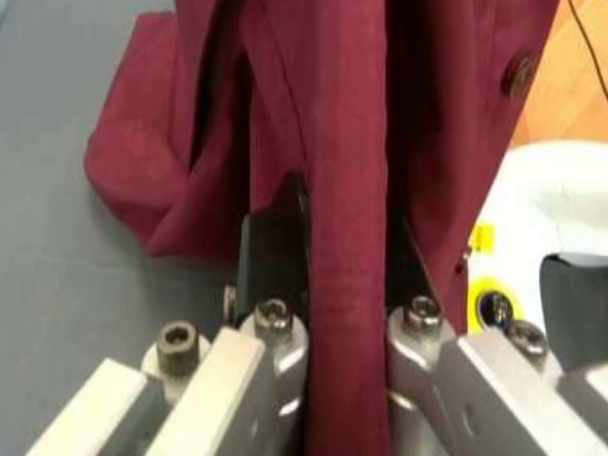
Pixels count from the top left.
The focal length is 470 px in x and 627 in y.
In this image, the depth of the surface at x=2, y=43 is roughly 57.7 centimetres.
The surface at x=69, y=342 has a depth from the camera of 45.0 centimetres.
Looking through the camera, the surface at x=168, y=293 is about 47.1 centimetres away.
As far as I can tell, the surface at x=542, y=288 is 71.3 centimetres from the camera.
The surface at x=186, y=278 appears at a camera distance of 47.7 centimetres.
